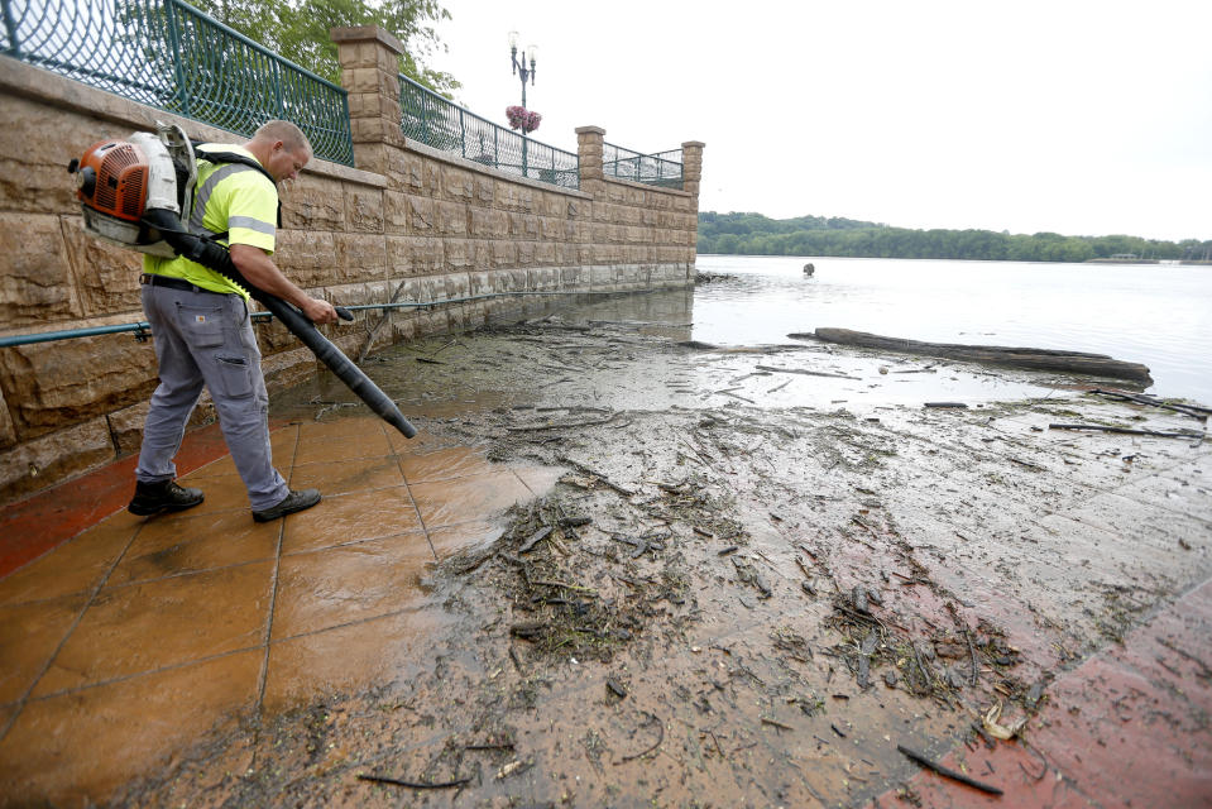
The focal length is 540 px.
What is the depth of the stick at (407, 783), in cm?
140.9
